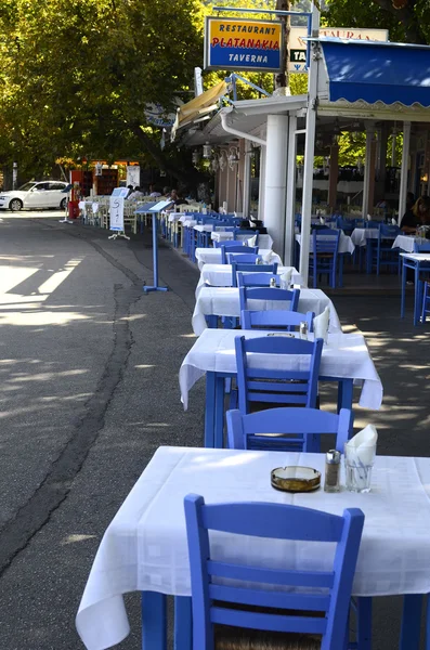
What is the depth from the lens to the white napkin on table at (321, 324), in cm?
601.2
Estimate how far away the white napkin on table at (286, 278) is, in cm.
857.8
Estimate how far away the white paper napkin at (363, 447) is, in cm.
350.8
